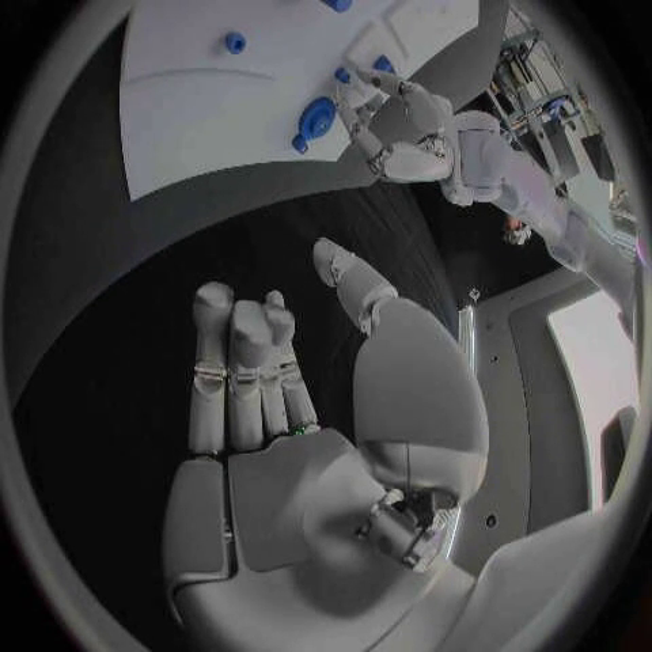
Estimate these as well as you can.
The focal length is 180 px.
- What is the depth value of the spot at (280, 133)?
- It's roughly 19.5 cm from the lens.
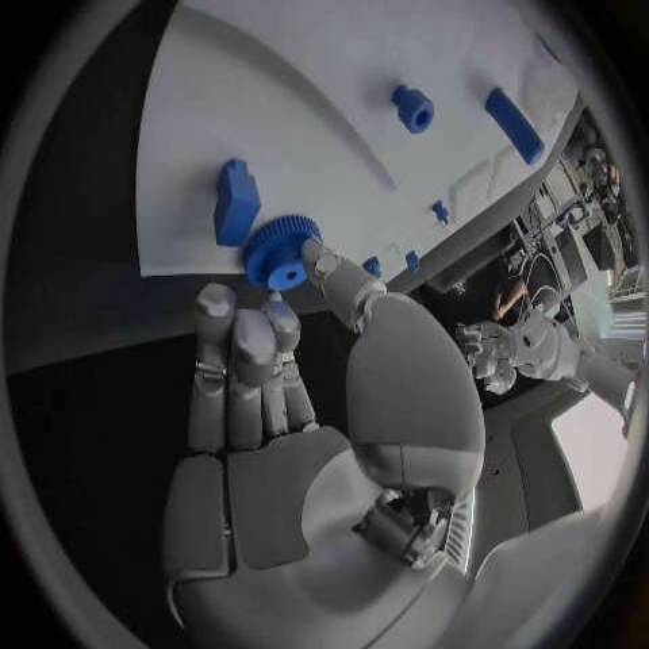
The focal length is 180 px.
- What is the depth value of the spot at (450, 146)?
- It's roughly 8.9 cm from the lens.
